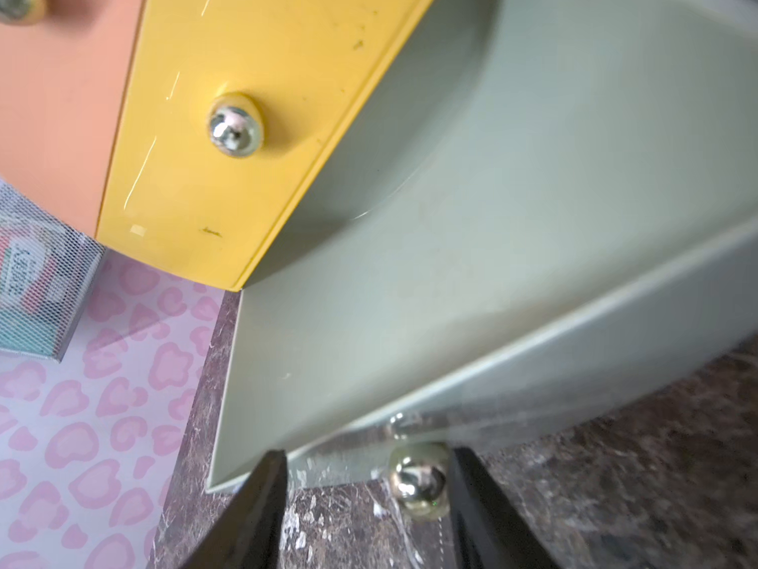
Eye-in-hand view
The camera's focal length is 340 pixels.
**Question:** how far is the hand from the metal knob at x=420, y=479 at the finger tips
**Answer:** 2.1cm

